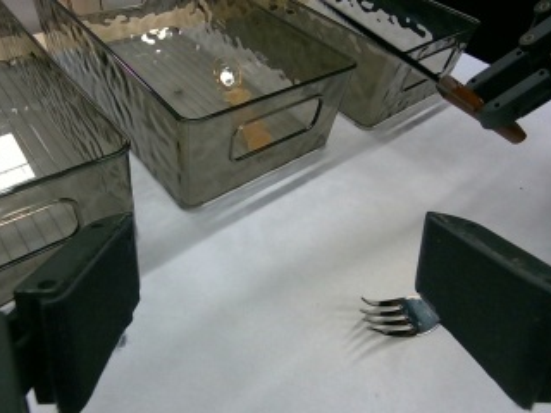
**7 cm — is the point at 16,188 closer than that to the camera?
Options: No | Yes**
No

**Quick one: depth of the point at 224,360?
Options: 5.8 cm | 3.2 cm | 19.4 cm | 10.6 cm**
19.4 cm

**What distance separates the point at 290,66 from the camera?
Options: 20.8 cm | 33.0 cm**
33.0 cm

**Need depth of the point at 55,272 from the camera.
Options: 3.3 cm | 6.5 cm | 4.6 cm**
6.5 cm

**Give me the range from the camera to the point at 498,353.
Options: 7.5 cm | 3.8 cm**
7.5 cm

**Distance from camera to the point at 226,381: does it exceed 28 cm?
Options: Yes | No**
No

